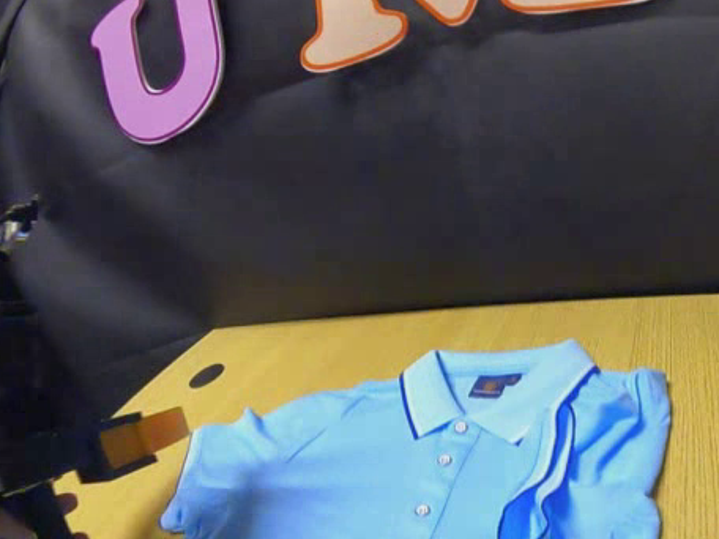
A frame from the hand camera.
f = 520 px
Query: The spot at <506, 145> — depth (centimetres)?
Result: 44.4 centimetres.
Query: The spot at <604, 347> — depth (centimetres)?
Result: 38.7 centimetres.
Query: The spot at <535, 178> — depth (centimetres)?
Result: 44.6 centimetres.
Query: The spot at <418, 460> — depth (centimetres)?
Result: 32.9 centimetres.
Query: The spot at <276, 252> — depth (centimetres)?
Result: 62.1 centimetres.
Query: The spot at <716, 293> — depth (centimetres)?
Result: 40.8 centimetres.
